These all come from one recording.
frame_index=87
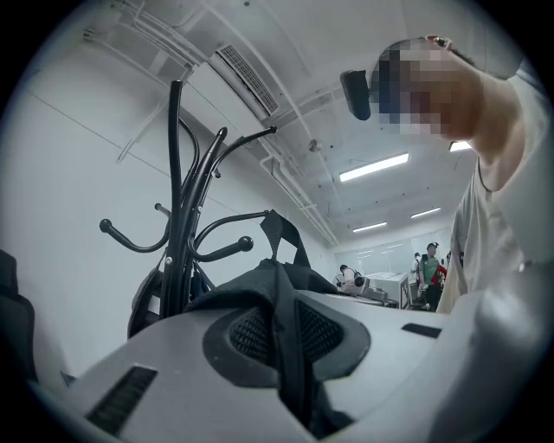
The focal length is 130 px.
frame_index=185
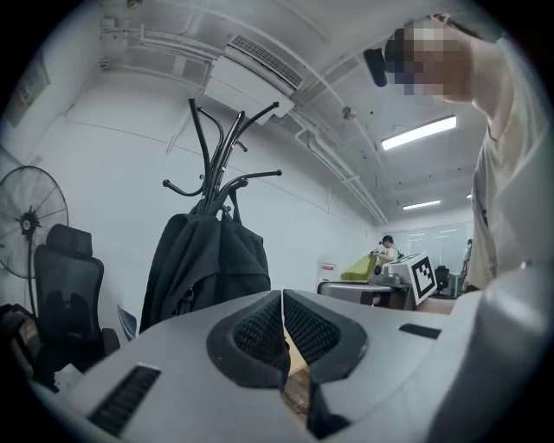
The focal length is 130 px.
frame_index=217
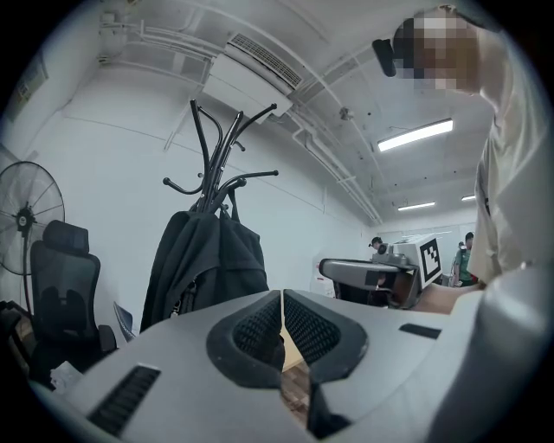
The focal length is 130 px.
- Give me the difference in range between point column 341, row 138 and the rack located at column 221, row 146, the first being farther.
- 193 cm.
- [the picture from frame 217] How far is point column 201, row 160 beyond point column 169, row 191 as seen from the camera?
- 21 cm.
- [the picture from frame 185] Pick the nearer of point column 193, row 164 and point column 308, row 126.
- Point column 193, row 164.
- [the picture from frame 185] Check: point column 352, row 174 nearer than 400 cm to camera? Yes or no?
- Yes.
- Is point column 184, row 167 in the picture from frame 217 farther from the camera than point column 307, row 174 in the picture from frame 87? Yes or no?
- No.
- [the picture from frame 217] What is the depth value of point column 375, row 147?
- 222 cm.
